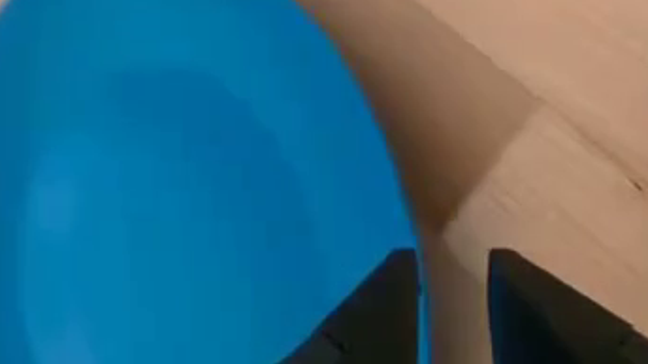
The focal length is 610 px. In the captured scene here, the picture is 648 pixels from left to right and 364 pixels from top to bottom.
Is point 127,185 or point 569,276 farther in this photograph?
point 127,185

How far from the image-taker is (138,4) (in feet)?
0.699

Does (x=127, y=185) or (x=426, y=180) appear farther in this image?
(x=127, y=185)

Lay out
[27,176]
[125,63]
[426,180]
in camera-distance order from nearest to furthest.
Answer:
[426,180]
[125,63]
[27,176]

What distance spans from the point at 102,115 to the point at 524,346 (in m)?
0.204

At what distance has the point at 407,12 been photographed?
0.166 metres

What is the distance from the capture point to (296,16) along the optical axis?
0.161 metres

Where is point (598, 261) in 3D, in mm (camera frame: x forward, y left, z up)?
(139, -65, -19)

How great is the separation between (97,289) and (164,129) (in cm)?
7.3

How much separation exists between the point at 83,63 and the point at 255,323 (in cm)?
12.0

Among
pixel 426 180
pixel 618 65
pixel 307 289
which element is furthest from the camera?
pixel 307 289

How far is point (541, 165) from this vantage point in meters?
0.146

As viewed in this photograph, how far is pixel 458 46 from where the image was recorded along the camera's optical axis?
0.158 meters

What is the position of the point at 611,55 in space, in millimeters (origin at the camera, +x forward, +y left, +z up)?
(135, -67, 30)

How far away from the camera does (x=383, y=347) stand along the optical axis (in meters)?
0.068

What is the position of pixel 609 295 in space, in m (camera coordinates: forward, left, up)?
(0.138, -0.067, -0.027)

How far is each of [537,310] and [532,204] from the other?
0.077 metres

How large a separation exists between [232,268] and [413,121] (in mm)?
81

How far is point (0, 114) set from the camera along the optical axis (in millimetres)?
266

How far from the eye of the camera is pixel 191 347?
220 mm

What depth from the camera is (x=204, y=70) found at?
207mm

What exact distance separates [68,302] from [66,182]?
49 mm

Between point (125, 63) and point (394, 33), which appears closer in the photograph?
point (394, 33)
